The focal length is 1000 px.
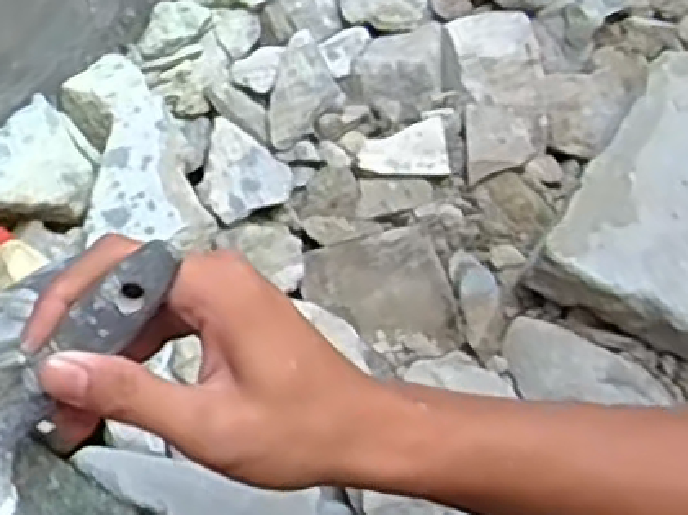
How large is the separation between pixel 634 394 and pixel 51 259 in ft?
1.52

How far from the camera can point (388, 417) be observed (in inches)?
15.98

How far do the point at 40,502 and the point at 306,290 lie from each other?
0.893ft

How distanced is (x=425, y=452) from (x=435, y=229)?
0.48 meters

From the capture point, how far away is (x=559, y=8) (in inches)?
38.97

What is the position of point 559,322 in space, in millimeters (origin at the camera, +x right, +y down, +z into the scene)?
(178, 54, 855)

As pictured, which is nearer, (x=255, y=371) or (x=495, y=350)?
(x=255, y=371)

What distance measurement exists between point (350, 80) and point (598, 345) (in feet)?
1.05

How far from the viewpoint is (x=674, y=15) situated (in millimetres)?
1033

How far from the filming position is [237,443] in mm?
366

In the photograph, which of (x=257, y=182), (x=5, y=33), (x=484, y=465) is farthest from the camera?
(x=257, y=182)

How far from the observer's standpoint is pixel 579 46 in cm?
98.3

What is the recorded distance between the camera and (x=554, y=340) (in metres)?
0.81

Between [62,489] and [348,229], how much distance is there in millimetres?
311

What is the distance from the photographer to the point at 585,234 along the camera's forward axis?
795 mm

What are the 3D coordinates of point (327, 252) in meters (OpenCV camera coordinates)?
(-0.014, -0.004, 0.837)

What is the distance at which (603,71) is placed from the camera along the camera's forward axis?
0.96 metres

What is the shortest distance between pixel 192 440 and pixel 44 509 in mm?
384

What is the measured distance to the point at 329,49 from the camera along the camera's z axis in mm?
924

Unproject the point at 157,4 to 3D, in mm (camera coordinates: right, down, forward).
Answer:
(-178, -242, 935)

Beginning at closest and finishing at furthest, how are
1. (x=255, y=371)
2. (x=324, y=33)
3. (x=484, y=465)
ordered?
(x=255, y=371)
(x=484, y=465)
(x=324, y=33)

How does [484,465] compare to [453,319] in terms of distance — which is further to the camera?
[453,319]

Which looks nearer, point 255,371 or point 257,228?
point 255,371
